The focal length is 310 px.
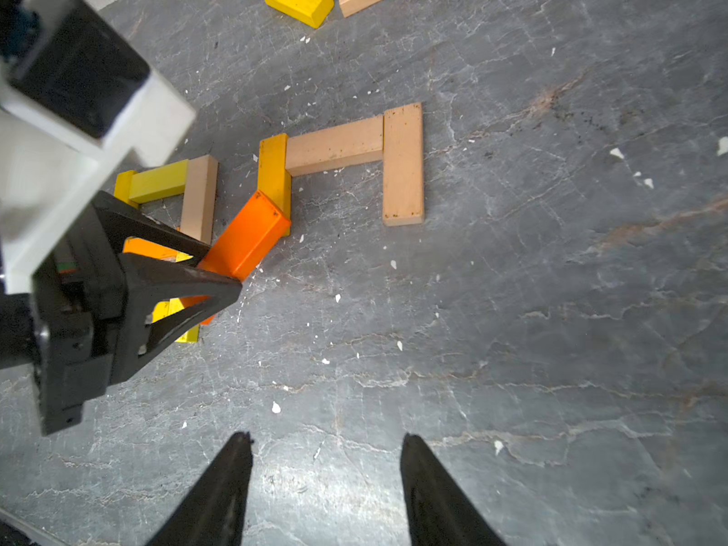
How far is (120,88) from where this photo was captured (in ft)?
0.284

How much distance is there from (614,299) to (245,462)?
0.718 ft

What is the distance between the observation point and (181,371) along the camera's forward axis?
277 millimetres

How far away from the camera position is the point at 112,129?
89mm

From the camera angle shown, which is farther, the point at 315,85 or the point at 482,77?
the point at 315,85

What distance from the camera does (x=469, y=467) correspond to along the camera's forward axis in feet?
0.660

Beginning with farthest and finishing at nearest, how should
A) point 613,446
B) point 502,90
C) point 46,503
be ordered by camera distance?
point 46,503, point 502,90, point 613,446

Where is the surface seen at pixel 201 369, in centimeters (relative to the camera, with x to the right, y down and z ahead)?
(-15.3, 8.4, 27.1)

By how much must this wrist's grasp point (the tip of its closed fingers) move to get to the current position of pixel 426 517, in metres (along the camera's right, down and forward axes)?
(0.025, 0.005, -0.018)

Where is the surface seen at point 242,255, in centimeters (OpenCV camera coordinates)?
(-7.8, -1.1, 18.8)

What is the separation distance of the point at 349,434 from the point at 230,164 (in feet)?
0.891

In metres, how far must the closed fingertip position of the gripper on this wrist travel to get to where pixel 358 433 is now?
0.140

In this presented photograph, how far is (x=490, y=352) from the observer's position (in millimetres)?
212

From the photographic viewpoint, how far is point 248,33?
350 mm

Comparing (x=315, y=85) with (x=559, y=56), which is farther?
(x=315, y=85)

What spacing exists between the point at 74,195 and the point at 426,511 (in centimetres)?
13.5

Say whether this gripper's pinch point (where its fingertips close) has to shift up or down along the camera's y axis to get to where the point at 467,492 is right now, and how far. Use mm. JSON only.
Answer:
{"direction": "down", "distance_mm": 76}

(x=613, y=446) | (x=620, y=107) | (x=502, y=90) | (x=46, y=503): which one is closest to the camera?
(x=613, y=446)

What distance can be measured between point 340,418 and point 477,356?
106mm

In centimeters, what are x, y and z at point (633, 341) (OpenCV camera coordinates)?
(15.2, 3.6, 19.4)

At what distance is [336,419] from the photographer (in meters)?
0.228

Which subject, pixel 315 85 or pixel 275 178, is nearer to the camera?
pixel 275 178

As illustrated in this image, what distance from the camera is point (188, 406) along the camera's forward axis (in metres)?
0.266

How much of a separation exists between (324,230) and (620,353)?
0.209 meters

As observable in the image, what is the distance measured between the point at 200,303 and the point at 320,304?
9.7 centimetres

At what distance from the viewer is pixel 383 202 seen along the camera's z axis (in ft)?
0.779

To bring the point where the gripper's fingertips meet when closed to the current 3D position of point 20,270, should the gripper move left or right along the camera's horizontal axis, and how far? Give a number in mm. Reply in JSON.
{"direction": "left", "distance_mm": 110}
